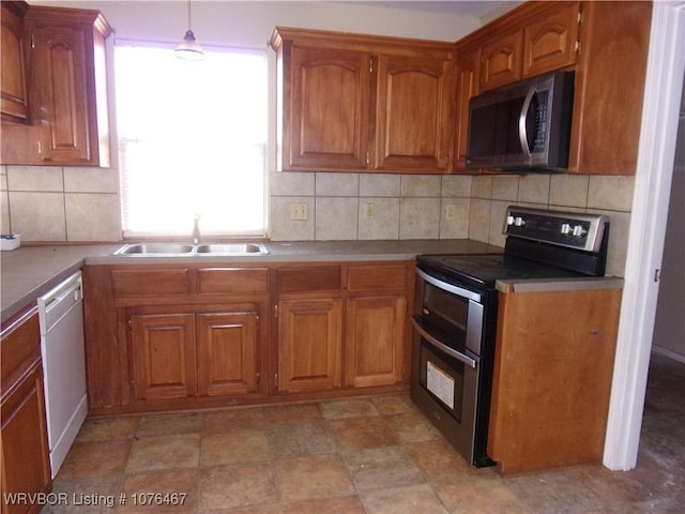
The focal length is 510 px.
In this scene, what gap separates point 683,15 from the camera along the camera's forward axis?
1.96m

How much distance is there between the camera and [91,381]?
2.57 meters

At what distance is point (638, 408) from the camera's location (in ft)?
7.30

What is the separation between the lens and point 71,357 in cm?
228

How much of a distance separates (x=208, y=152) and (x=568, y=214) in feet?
6.72

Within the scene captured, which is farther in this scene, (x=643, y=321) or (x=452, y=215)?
(x=452, y=215)

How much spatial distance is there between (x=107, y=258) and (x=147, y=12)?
56.4 inches

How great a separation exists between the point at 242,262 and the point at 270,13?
1.53m

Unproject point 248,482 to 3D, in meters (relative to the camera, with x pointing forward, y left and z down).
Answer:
(2.12, 0.39, 0.94)

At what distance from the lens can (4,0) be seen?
2279mm

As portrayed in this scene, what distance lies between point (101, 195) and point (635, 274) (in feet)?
9.15

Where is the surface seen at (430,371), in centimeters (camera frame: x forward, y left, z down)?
(258, -45, 58)

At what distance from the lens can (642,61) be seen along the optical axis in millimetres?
2031

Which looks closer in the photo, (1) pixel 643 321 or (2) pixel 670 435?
(1) pixel 643 321

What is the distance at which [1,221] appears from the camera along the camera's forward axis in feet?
9.26

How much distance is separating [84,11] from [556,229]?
2.54 metres

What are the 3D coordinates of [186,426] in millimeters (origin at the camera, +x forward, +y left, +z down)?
(2570, 791, 862)

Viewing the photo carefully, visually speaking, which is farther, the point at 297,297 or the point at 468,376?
the point at 297,297

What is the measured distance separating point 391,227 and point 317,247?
0.66m

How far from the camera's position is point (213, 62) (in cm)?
299

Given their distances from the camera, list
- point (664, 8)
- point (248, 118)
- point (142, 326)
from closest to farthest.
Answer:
point (664, 8) → point (142, 326) → point (248, 118)

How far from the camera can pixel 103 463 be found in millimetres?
2230

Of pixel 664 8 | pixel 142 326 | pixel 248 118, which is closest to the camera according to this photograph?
pixel 664 8
